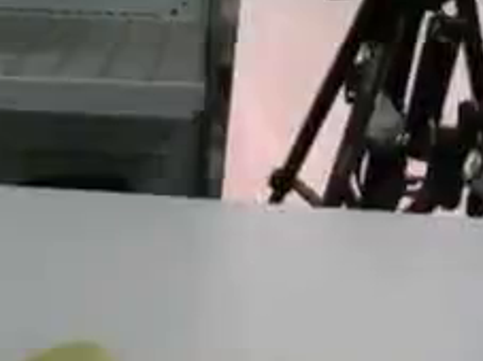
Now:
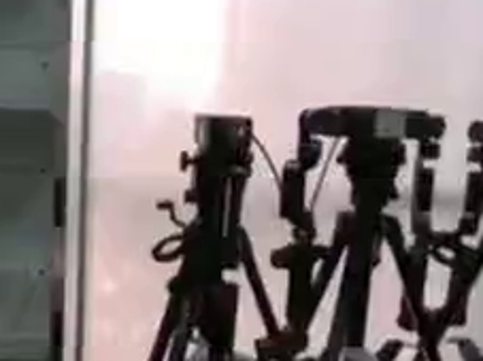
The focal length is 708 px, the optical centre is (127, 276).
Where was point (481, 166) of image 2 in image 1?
out of view
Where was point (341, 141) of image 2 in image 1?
out of view
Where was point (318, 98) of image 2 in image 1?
out of view
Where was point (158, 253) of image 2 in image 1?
out of view
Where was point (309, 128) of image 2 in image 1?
out of view
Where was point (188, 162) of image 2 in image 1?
out of view
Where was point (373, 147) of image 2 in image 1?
out of view
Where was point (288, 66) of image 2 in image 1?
out of view
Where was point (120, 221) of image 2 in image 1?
out of view
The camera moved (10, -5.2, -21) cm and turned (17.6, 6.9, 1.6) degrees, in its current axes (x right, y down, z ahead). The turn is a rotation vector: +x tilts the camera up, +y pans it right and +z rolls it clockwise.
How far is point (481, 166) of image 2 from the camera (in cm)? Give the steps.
Same point in image 1: out of view, so can't triangulate
Estimated depth ≈ 132.8 cm
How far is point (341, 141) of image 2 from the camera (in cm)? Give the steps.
Same point in image 1: out of view, so can't triangulate
Estimated depth ≈ 120.8 cm
